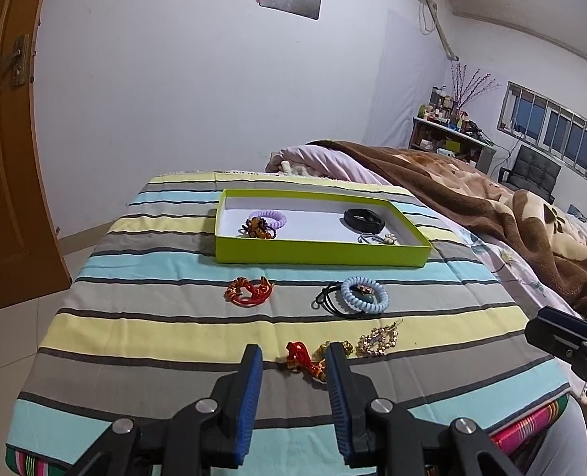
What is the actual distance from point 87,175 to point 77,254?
0.385 meters

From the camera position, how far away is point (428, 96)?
2246 mm

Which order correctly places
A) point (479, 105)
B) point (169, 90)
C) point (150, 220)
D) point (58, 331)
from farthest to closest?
point (479, 105)
point (169, 90)
point (150, 220)
point (58, 331)

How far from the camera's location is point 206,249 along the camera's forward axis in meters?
0.327

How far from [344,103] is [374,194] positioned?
4.697 ft

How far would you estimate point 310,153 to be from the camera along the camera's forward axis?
2.830ft

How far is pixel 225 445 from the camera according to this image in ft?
0.190

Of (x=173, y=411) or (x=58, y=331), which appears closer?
(x=173, y=411)

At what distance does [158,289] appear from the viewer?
0.852 feet

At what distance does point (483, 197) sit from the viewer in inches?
41.07

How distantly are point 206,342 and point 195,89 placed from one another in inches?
51.30

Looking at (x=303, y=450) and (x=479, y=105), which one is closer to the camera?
(x=303, y=450)

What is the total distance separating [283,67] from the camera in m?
1.363

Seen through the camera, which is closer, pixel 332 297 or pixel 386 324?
pixel 386 324

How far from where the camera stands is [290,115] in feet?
5.100

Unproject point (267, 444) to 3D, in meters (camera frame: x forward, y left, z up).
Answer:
(0.145, 0.017, -0.131)

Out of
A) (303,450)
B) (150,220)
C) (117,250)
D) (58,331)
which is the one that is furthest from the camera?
(150,220)

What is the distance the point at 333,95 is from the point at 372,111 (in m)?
0.430

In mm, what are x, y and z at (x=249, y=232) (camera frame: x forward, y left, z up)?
(348, 54, 8)

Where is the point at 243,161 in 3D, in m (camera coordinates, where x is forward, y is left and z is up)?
(1.528, 0.273, 0.431)

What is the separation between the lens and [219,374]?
0.189m

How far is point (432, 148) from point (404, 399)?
2606mm

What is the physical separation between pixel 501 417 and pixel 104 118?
1.469 meters
